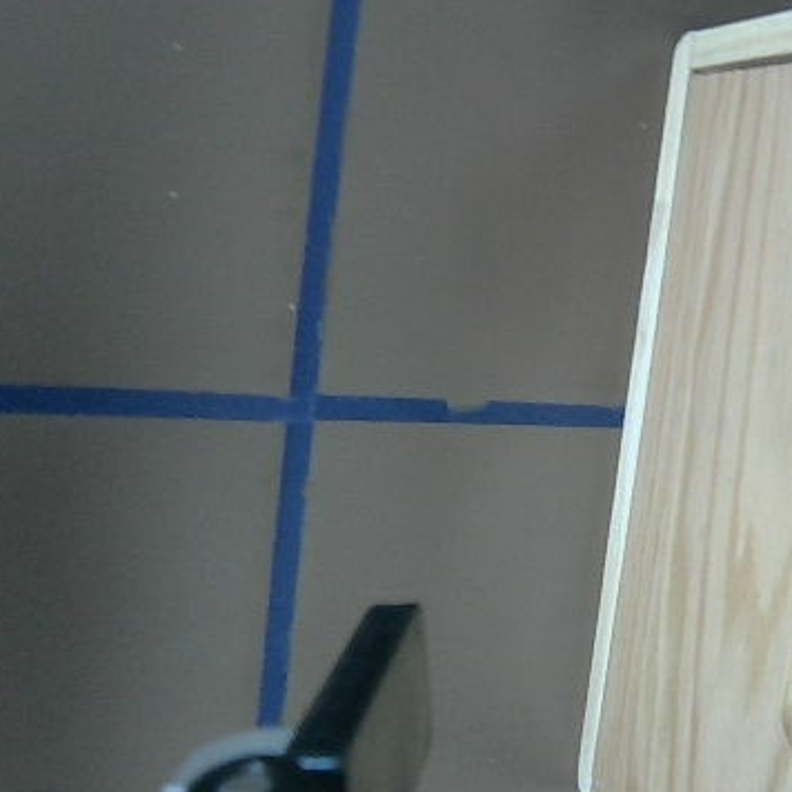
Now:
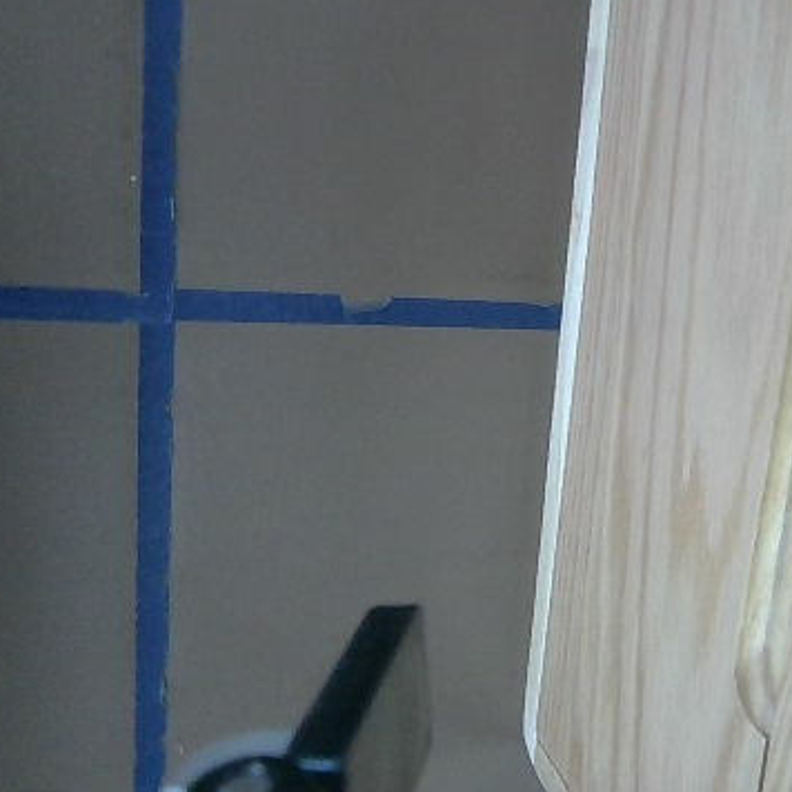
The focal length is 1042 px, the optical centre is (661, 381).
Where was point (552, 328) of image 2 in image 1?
[618, 425]
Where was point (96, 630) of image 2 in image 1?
[232, 679]
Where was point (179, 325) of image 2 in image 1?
[317, 423]
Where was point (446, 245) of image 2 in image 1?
[532, 359]
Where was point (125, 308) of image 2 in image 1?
[276, 409]
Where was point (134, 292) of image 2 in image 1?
[285, 396]
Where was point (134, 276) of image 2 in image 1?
[285, 384]
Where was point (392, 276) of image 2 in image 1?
[489, 384]
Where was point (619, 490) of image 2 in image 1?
[677, 566]
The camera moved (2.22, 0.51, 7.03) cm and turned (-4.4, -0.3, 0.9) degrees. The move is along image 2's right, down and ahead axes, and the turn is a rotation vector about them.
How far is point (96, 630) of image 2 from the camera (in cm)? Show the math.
Match in image 1: (232, 679)
Lens distortion: small
Without the rotation = (232, 679) rotated by (4.4, 0.3, -0.9) degrees = (250, 600)
Disparity in x = 250 - 96 = 154 px
Pixels from centre = 250 - 661 = -411 px
Depth = (focal length * move right - pixels from centre * move ahead) / disparity = (1042 * 2.22 - (-411) * 7.03) / 154 = (2313.24 - (-2889.33)) / 154 = 5202.57 / 154 = 33.8 cm
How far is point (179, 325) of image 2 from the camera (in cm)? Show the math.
Match in image 1: (317, 423)
Lens distortion: small
Without the rotation = (317, 423) rotated by (4.4, 0.3, -0.9) degrees = (323, 348)
Disparity in x = 323 - 179 = 144 px
Pixels from centre = 323 - 661 = -338 px
Depth = (focal length * move right - pixels from centre * move ahead) / disparity = (1042 * 2.22 - (-338) * 7.03) / 144 = (2313.24 - (-2376.14)) / 144 = 4689.38 / 144 = 32.6 cm
